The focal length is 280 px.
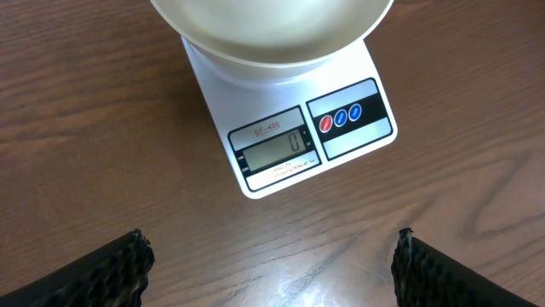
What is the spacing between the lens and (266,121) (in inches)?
9.31

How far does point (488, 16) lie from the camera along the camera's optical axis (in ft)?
0.940

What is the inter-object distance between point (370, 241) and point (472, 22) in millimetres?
249

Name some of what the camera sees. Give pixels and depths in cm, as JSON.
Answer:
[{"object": "scale", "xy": [281, 145], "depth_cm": 23.8}]

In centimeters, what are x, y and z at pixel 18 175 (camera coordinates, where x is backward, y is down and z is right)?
(-23.7, 1.8, -22.2)

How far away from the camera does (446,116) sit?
272 millimetres

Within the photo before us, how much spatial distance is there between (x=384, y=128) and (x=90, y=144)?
0.263m

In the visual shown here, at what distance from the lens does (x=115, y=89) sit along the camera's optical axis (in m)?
0.250

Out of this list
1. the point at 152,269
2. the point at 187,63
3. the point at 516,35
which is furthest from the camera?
the point at 516,35

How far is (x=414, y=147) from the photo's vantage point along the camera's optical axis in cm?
26.6

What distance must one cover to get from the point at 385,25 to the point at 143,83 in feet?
0.794

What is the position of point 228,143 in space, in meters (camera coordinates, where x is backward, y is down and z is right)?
(-0.233, -0.009, -0.039)

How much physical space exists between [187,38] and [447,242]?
27.8 cm

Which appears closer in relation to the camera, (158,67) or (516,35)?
(158,67)

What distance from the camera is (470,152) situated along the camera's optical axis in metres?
0.270

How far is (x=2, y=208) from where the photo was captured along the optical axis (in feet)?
0.764

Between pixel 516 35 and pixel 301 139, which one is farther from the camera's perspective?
pixel 516 35

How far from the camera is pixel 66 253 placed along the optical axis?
233 millimetres
